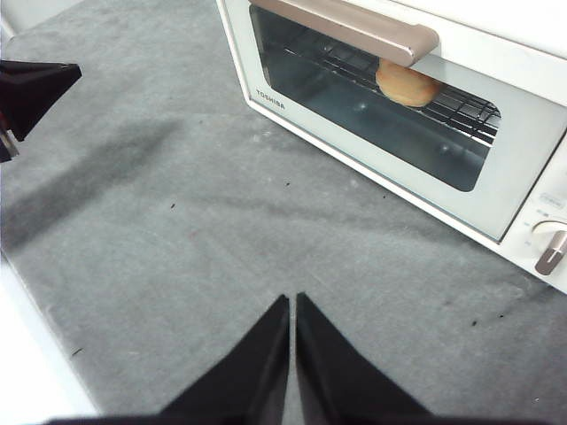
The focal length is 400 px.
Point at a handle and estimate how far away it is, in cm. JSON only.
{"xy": [391, 39], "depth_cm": 22.3}
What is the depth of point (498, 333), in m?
0.31
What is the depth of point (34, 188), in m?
0.46
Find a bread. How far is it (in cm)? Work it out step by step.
Position in the image: (406, 86)
Endpoints: (376, 75), (433, 97)
Span in pixels = √((433 − 376)² + (97 − 75)²) = 61 px
Real span ≈ 4.6 cm
Depth = focal length × real span / span in pixels = 400 × 4.6 / 61 = 30.2 cm
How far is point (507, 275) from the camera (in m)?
0.34
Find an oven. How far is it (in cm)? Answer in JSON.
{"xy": [500, 88], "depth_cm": 22.3}
